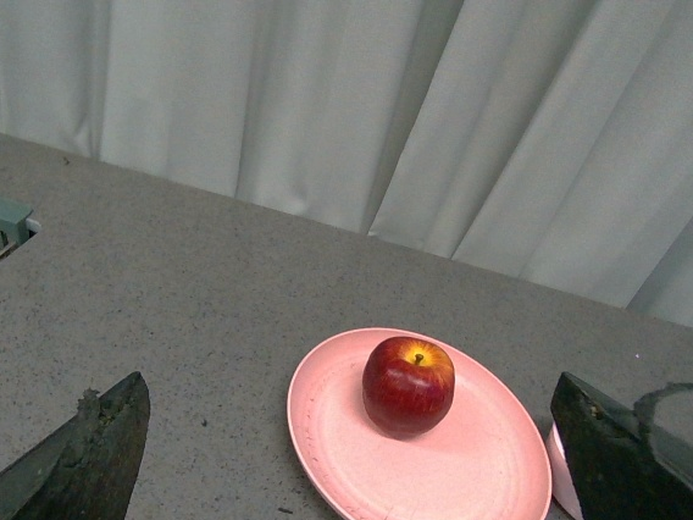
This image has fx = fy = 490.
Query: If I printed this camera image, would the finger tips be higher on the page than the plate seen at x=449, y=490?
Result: Yes.
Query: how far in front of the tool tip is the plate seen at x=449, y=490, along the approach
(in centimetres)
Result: Approximately 18.1 centimetres.
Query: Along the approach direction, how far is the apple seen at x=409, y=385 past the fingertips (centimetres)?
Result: 21.4 centimetres ahead.
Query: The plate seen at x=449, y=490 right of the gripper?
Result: Yes
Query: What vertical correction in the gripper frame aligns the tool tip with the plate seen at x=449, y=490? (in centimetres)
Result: Go 25.9 centimetres down.
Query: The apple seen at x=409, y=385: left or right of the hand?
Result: I'm going with right.
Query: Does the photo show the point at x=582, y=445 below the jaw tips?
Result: Yes.
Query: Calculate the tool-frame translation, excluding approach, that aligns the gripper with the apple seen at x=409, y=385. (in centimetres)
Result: It's 7.3 centimetres right and 17.8 centimetres down.
